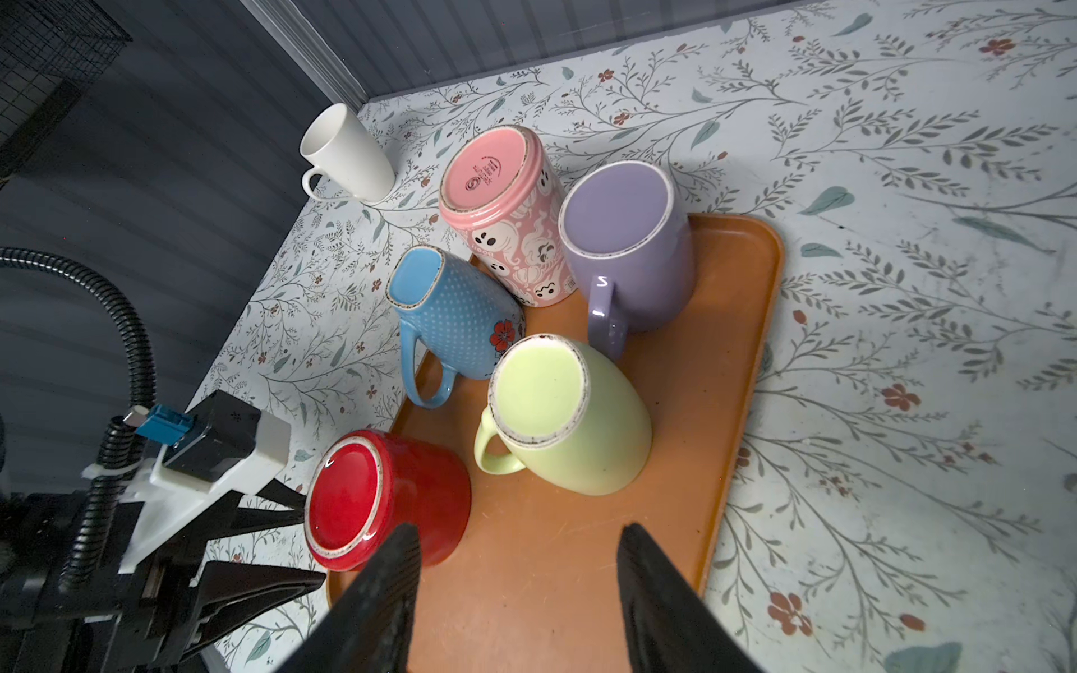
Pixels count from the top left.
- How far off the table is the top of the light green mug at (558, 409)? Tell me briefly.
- Its top is 11 cm up.
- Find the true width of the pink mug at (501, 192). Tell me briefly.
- It measures about 8 cm.
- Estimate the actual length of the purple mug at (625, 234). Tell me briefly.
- around 11 cm
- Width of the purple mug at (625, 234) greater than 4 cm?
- yes
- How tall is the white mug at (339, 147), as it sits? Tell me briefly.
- I'd say 10 cm.
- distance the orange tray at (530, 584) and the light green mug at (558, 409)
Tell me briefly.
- Straight line: 14 cm.
